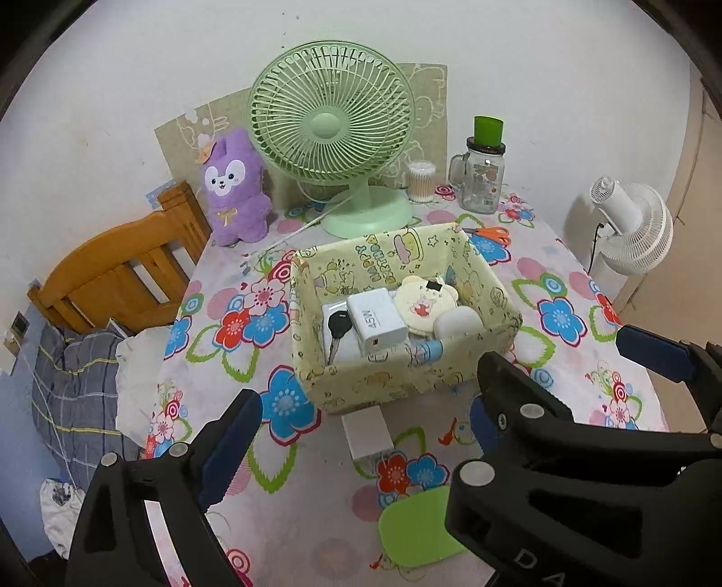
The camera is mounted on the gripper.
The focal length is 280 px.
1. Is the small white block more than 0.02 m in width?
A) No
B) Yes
B) Yes
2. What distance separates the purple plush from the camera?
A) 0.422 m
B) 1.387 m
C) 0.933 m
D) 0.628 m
A) 0.422 m
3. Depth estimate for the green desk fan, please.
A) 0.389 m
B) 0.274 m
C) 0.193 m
B) 0.274 m
